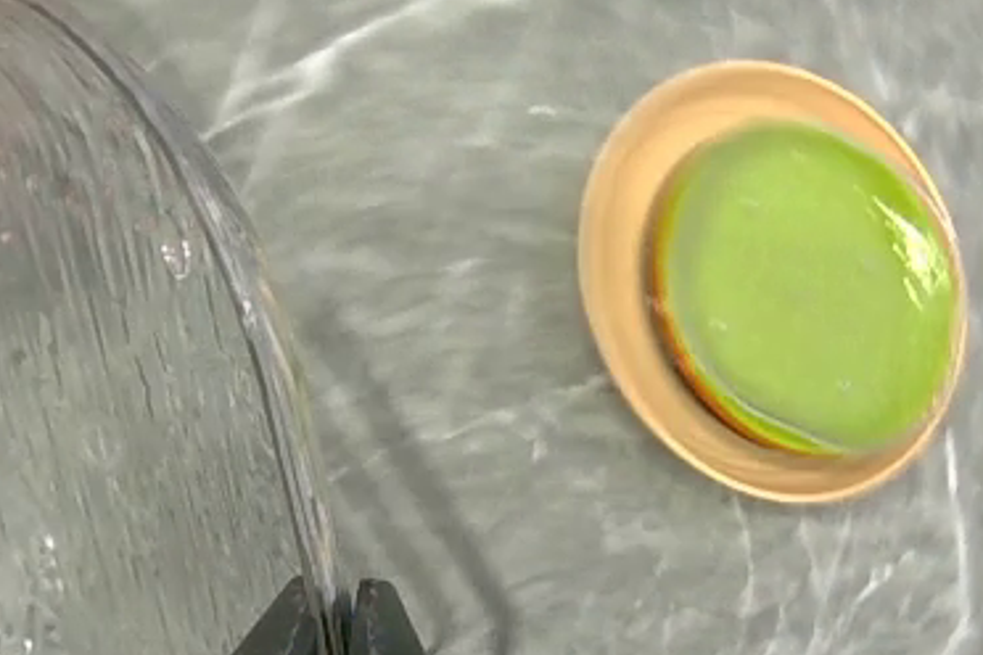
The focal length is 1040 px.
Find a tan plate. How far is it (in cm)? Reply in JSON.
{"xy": [712, 99], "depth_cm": 46.3}
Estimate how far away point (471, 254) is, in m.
0.449
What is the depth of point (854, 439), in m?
0.450
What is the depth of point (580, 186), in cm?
46.7
